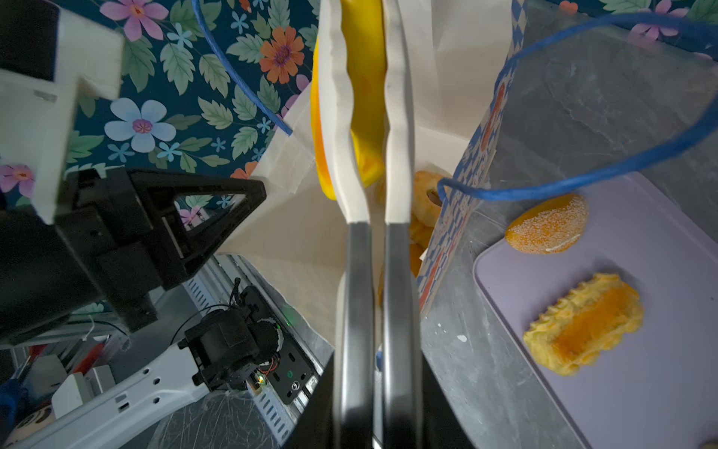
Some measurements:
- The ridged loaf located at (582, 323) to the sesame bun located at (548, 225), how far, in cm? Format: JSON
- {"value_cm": 11.6}
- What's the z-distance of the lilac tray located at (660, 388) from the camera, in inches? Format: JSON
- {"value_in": 12.1}
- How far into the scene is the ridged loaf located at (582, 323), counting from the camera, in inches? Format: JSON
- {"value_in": 12.1}
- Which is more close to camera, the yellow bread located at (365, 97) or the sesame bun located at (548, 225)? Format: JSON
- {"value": "yellow bread"}
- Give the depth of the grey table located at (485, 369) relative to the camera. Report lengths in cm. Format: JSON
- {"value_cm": 36.2}
